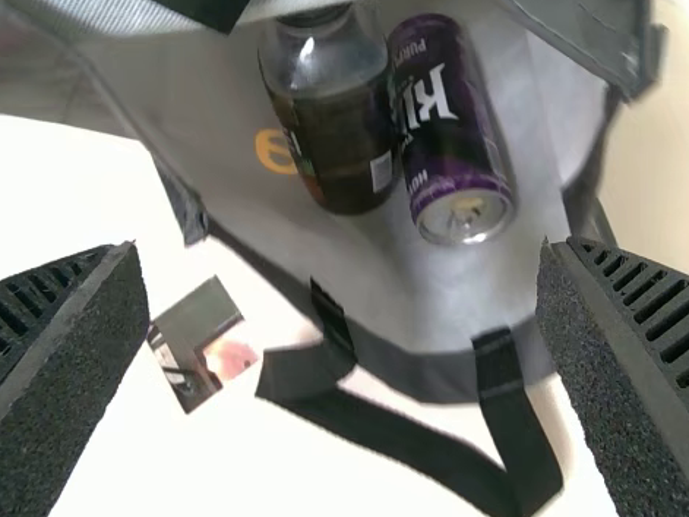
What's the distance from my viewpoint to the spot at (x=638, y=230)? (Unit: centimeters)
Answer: I'd estimate 33.2 centimeters.
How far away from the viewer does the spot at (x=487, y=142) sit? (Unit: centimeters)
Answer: Somewhere near 32.1 centimeters.
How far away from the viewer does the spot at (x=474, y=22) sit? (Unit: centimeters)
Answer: Maybe 41.1 centimeters.
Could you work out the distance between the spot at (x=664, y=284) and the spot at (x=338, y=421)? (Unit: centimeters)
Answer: Around 26.7 centimeters, point to point.
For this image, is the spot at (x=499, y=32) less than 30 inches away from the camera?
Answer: Yes.
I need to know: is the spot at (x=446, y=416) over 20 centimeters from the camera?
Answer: Yes.
